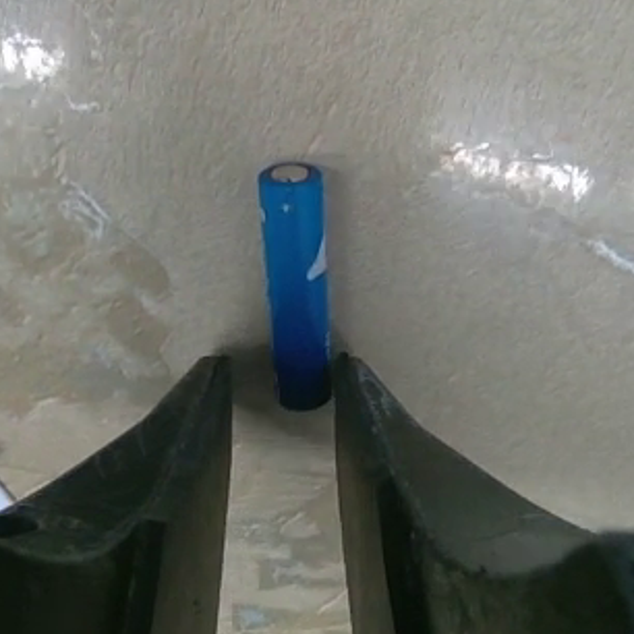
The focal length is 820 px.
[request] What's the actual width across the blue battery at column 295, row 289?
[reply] Somewhere near 1.0 centimeters.
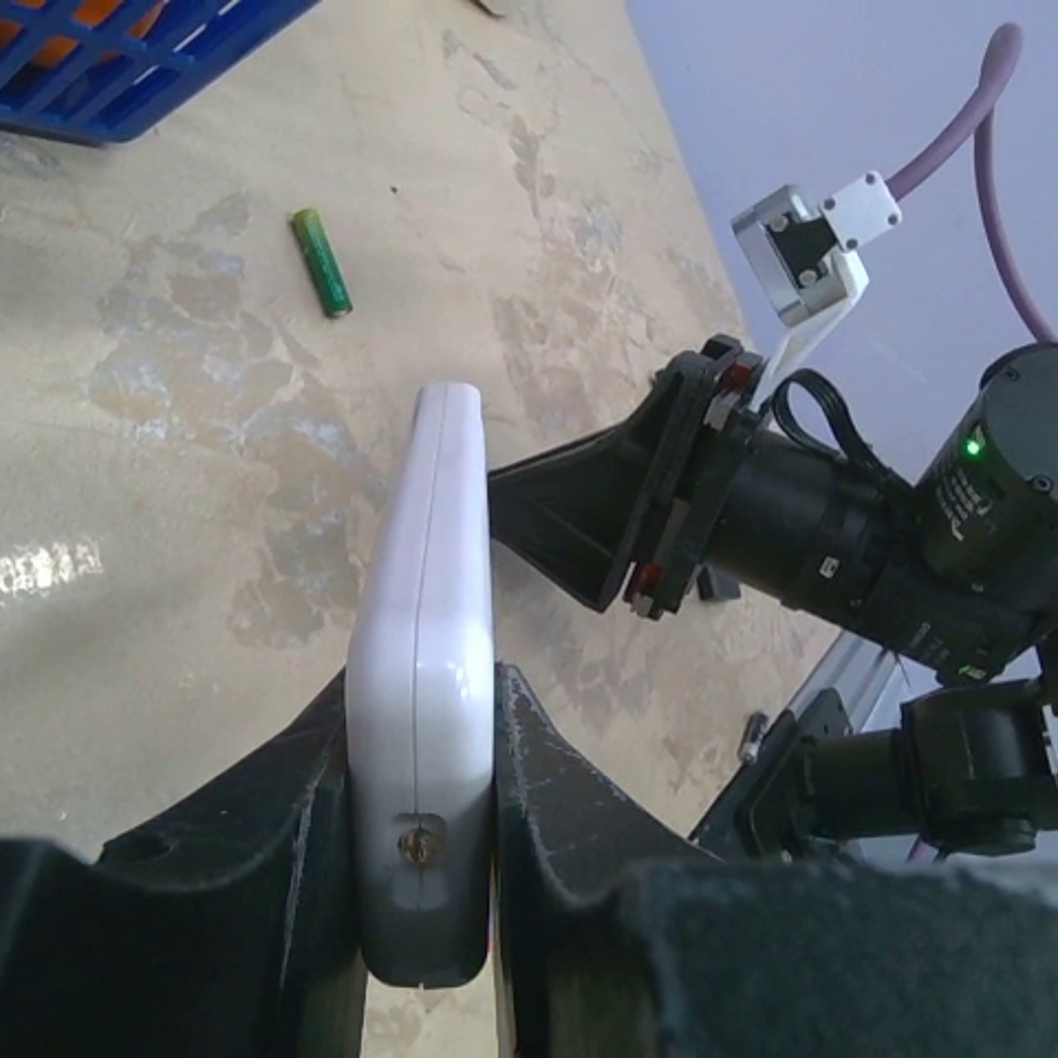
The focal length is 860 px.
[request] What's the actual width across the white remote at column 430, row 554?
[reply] Somewhere near 1.6 centimeters.
